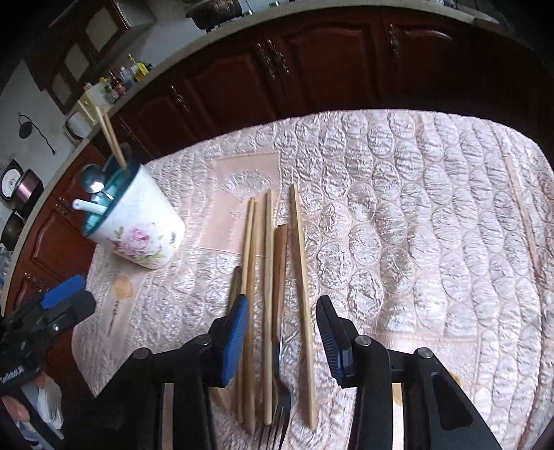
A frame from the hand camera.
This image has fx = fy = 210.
Checking the quilted pink tablecloth at [415, 225] against the spot at [270, 422], the one with less depth is the spot at [270, 422].
The range from the camera to the wooden-handled fork at [278, 345] is 15.7 centimetres.
The 3D distance between the spot at [230, 419] and the wooden-handled fork at [278, 345] comes to 8.3 centimetres.
Comparing the spot at [230, 419] with the spot at [106, 234], the object at greater depth is the spot at [106, 234].
